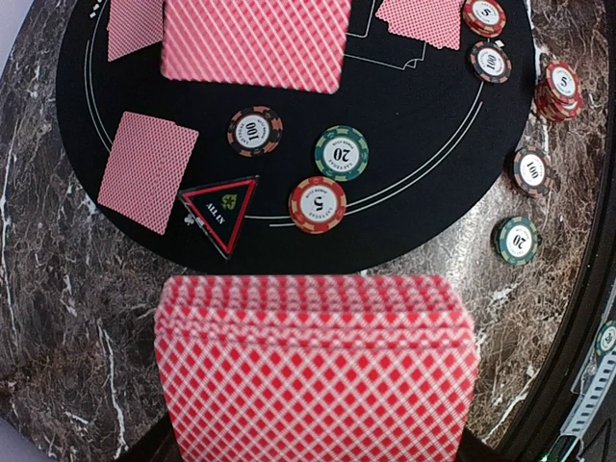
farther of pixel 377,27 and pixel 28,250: Pixel 28,250.
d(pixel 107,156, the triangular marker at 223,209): 13cm.
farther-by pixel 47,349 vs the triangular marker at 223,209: 4cm.
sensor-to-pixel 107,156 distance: 26cm.
